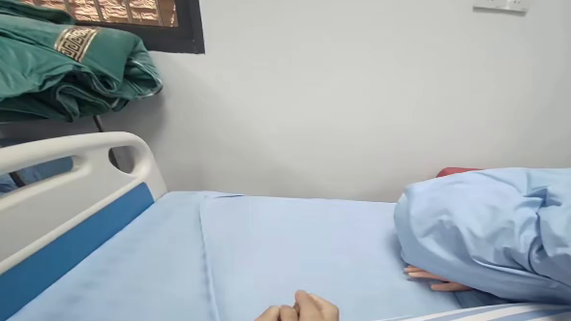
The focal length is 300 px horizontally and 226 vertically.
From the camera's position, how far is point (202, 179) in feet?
4.22

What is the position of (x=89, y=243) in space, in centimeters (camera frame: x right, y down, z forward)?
(-40.9, 23.4, 63.7)

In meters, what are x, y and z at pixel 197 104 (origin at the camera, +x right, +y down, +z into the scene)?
(-0.330, -0.266, 1.314)

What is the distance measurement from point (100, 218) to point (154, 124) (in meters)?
0.75

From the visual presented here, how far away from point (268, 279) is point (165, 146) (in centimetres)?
97.3

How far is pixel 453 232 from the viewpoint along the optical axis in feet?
1.48

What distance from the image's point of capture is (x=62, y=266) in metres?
0.56

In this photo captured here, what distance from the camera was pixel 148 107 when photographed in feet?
4.37

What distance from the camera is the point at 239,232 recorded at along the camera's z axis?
705mm

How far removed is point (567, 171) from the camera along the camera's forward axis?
486mm

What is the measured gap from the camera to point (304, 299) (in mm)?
322

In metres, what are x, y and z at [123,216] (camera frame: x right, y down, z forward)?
(-0.395, 0.185, 0.758)

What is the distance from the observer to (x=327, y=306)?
0.32m

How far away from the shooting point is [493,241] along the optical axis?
0.40m

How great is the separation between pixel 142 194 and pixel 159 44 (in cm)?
74.1

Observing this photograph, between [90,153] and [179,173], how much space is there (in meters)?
0.67
